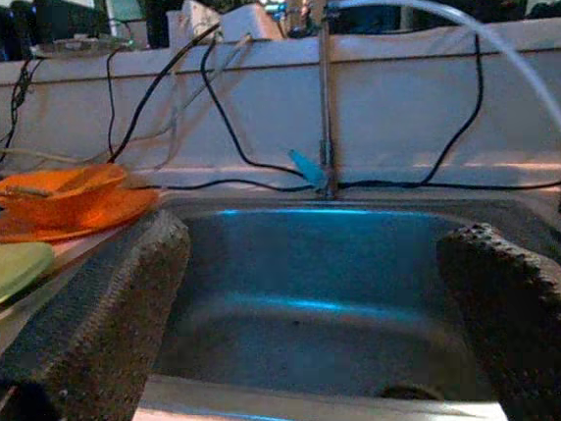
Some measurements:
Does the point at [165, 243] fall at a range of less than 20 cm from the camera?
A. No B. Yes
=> B.
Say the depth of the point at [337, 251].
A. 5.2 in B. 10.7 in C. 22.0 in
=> C.
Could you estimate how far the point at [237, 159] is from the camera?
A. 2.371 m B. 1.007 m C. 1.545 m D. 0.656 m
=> D.
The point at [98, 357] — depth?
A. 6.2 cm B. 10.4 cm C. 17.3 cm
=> A.
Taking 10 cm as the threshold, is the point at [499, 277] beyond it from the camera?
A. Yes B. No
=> B.
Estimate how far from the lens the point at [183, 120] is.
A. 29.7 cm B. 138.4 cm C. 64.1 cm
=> C.
